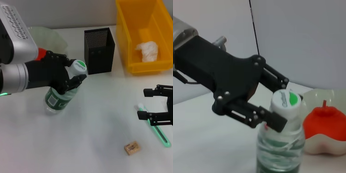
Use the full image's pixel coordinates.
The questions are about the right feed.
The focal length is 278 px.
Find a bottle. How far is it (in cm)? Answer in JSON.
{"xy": [280, 161], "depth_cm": 34.5}
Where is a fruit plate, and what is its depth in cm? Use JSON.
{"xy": [345, 98], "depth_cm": 58.6}
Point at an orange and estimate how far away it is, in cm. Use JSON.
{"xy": [326, 124], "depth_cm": 47.1}
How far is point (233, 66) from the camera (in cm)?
31.2
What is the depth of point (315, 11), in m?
0.69
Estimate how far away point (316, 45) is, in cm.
72.7
